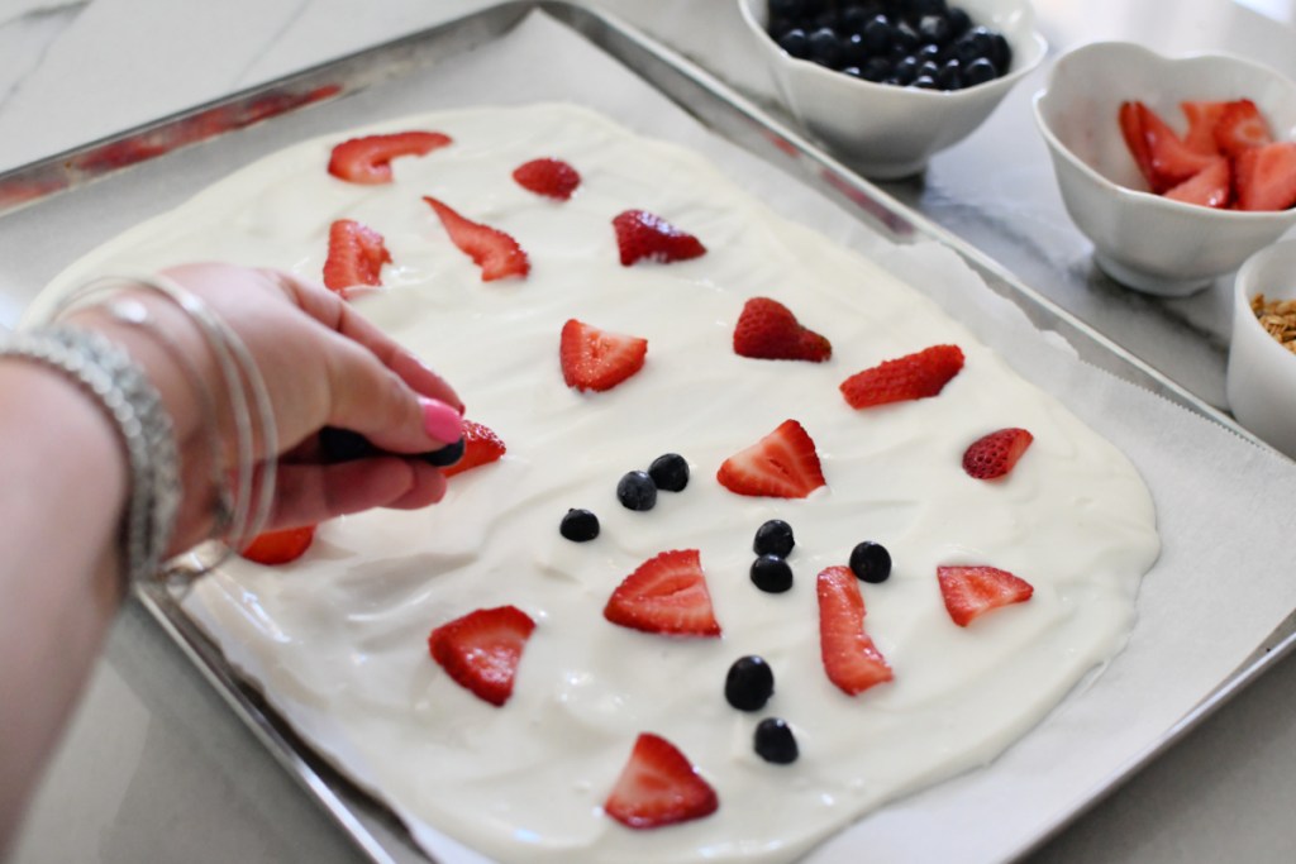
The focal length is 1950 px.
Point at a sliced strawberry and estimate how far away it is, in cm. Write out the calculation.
Pixel: (847, 635)
Opposite edges: (829, 568), (861, 692)
Apparent size = √((861 − 829)² + (692 − 568)²) = 128 px
Actual size ≈ 3.8 cm
Distance from the camera = focal length × actual size / apparent size = 1950 × 3.8 / 128 = 57.9 cm
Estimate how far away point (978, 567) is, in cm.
60.9
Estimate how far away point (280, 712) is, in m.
0.555
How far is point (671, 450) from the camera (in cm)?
64.3
